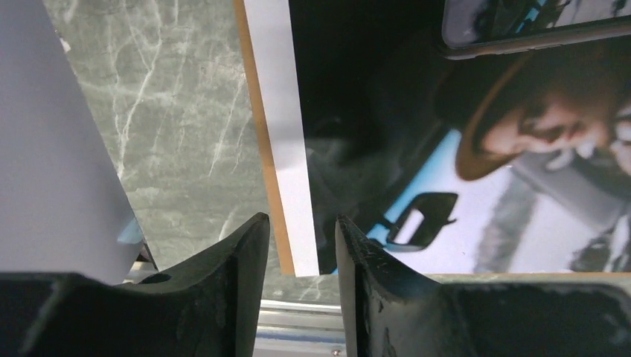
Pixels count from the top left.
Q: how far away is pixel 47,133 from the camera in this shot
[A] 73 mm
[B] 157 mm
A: [B]
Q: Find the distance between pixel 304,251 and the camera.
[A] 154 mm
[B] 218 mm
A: [B]
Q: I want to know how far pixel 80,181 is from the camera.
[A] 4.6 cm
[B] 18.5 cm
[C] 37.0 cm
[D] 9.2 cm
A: [B]
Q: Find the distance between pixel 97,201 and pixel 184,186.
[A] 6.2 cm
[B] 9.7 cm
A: [A]
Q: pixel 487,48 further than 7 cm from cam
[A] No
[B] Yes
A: [B]
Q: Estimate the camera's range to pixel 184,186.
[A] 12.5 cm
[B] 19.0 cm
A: [B]
